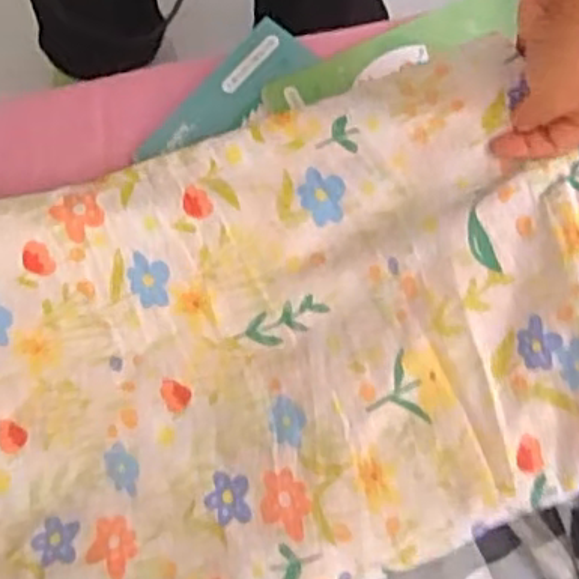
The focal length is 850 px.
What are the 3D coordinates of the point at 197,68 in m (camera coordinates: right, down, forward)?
(-0.065, -0.156, 0.583)

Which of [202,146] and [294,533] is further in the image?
[202,146]

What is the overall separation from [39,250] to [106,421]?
0.110 metres

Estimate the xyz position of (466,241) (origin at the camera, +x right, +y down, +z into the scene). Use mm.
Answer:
(101, -28, 481)

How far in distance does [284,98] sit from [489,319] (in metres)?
0.204

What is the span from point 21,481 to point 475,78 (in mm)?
357

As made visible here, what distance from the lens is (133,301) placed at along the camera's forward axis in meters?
0.523

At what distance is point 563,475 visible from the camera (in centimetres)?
46.3

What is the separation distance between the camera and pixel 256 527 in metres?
0.479

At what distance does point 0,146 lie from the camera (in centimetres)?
55.4

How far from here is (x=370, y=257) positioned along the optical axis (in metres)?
0.505

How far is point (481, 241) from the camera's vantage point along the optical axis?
0.484 m

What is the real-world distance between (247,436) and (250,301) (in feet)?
0.256

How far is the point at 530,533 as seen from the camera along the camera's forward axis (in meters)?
0.507

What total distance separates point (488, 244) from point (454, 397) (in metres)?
0.087

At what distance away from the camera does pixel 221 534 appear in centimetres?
48.4

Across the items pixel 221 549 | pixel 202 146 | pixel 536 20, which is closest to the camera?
pixel 536 20

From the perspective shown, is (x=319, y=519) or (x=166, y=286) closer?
(x=319, y=519)

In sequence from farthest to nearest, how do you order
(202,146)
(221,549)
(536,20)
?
(202,146)
(221,549)
(536,20)

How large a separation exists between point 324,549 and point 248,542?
0.042 metres

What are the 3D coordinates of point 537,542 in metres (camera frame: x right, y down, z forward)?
(0.141, 0.141, 0.505)

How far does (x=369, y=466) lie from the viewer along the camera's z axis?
478 mm

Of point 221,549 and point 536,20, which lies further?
point 221,549
